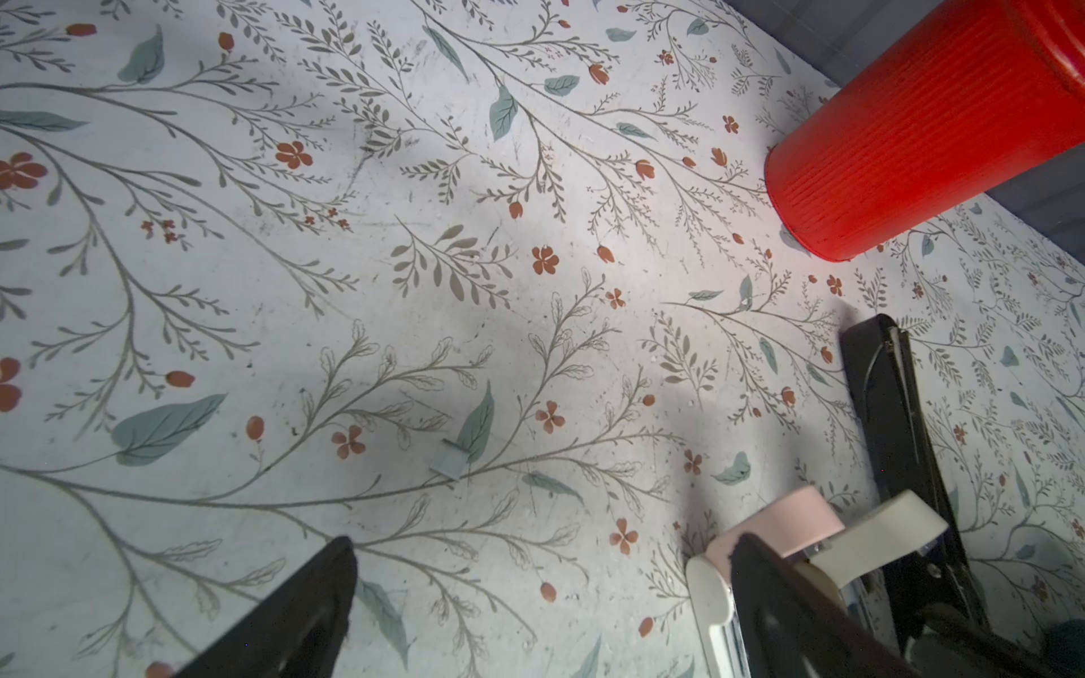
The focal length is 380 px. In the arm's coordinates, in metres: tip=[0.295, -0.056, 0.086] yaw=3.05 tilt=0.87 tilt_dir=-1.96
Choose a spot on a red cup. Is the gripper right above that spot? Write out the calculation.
Red cup: pixel (966, 107)
Spot straight below the gripper: (481, 532)
Offset right in the image ~ 0.224 m
Offset up in the image ~ 0.187 m
Image right, in the arm's axes = (cos(yaw), sin(yaw)) = (cos(3.05), sin(3.05)) = (-0.996, 0.091)
Image up, in the arm's axes = (-sin(yaw), cos(yaw)) = (-0.091, -0.996)
Move = offset right * image right + offset up * image up = 0.224 * (-0.996, 0.091) + 0.187 * (-0.091, -0.996) = (-0.240, -0.166) m
Goal = tip + move = (0.295, -0.056) + (-0.240, -0.166) = (0.055, -0.222) m
Distance to move = sqrt((-0.240)**2 + (-0.166)**2) = 0.292 m
Lined up (within 0.02 m)? 0.292 >= 0.02, so no
